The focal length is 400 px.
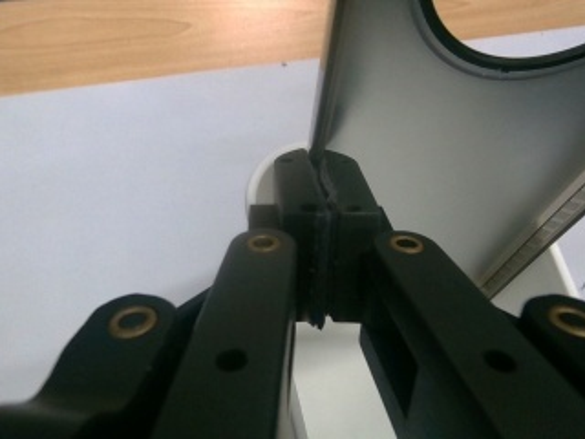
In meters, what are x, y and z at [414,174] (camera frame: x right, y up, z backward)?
(0.044, 0.016, -0.144)

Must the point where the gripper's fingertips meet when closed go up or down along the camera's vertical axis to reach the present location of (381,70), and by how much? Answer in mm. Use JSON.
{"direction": "up", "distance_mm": 35}

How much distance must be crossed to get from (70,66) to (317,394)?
0.846ft

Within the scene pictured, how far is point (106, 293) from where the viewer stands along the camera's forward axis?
19.5cm

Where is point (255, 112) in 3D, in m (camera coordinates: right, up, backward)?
(-0.023, 0.066, -0.244)

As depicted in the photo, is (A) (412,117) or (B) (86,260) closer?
(A) (412,117)

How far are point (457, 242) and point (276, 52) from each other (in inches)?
7.58

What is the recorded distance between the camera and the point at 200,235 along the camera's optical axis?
0.212 metres

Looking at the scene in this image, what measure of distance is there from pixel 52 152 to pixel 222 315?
0.204 meters

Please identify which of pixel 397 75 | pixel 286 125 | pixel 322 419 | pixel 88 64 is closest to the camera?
pixel 397 75

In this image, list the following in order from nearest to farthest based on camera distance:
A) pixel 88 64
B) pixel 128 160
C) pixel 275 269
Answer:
pixel 275 269 → pixel 128 160 → pixel 88 64

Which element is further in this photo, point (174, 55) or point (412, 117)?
point (174, 55)

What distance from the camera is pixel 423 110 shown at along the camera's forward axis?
118 millimetres

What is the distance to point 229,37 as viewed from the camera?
288mm

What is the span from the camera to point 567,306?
0.066m

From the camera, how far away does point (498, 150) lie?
13.2 cm

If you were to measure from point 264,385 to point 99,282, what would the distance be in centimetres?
17.3

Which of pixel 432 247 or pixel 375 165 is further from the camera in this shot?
pixel 375 165

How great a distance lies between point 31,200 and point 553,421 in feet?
0.769

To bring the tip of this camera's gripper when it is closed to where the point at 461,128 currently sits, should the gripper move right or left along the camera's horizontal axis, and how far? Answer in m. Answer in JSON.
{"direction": "right", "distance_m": 0.050}

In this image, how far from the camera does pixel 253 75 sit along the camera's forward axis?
0.254 metres

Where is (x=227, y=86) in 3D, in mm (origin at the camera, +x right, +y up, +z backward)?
(-41, 83, -248)

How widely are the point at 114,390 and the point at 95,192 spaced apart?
0.186 m

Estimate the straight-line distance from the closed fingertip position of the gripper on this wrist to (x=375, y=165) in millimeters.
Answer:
42

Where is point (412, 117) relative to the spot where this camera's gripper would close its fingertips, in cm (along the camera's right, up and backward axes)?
(3.3, 2.6, -1.2)

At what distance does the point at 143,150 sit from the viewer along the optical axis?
225mm

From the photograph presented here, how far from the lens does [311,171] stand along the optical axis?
4.38 inches
